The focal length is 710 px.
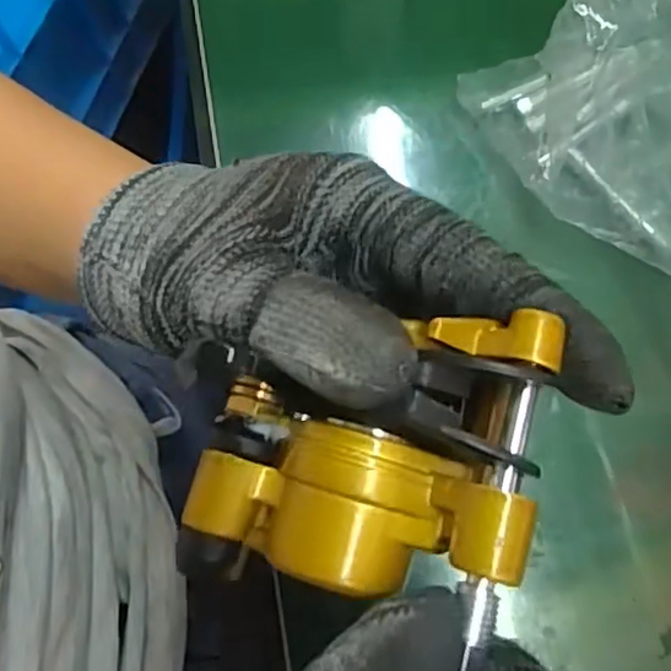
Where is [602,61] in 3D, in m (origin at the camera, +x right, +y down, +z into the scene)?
(0.124, -0.127, 0.304)

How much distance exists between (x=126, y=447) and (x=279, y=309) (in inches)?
7.91

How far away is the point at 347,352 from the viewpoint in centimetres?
14.6

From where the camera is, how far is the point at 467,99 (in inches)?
12.16

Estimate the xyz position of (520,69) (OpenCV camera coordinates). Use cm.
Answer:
(8.7, -12.4, 30.9)

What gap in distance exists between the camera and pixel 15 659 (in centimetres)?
23.2

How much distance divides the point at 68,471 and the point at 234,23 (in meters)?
0.224

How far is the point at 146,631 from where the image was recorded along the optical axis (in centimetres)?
30.5

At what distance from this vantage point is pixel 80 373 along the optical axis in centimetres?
36.6

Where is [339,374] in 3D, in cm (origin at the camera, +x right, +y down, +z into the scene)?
(0.2, 0.6, 14.7)

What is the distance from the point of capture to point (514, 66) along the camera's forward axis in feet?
1.016

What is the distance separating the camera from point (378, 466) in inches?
5.89

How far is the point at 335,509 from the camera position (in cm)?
15.0

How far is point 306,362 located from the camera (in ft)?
0.497
